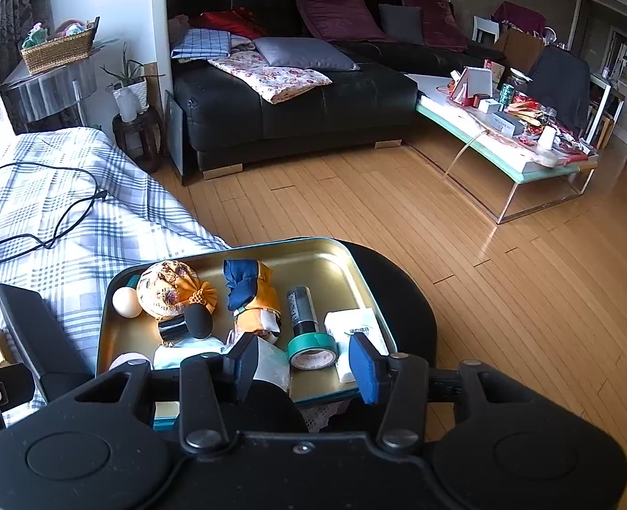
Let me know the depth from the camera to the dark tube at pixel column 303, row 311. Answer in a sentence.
I'd estimate 13.9 inches.

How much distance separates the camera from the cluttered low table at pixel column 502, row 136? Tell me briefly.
Roughly 41.8 inches.

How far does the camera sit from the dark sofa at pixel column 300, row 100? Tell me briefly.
Maybe 44.5 inches.

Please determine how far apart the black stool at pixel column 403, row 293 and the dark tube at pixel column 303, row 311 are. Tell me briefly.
Roughly 9.2 inches in a straight line.

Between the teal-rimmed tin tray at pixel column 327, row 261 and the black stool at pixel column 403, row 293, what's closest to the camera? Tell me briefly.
the teal-rimmed tin tray

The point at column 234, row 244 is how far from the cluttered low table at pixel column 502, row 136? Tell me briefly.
Straight line: 41.0 inches.

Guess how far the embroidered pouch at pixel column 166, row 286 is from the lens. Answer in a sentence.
The depth is 13.2 inches.

